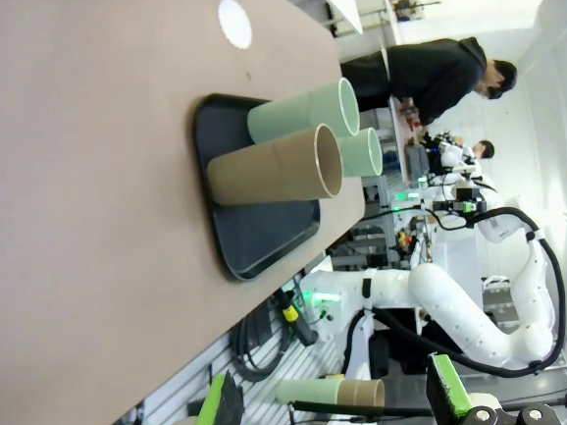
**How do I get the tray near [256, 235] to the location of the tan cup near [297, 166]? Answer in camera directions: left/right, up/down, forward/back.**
right by 69 mm, up by 71 mm and back by 162 mm

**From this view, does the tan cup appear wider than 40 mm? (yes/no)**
yes

